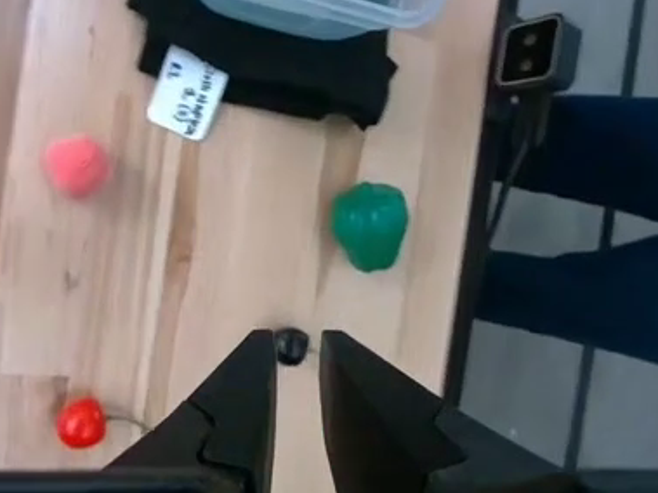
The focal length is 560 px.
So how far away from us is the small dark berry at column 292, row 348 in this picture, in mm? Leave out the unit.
346
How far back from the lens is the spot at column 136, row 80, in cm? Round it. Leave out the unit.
30
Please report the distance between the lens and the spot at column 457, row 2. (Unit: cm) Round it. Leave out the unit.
42
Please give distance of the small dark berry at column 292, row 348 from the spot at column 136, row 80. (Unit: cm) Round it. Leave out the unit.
18
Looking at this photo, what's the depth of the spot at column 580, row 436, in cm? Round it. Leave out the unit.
166
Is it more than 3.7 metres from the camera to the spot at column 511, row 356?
No.
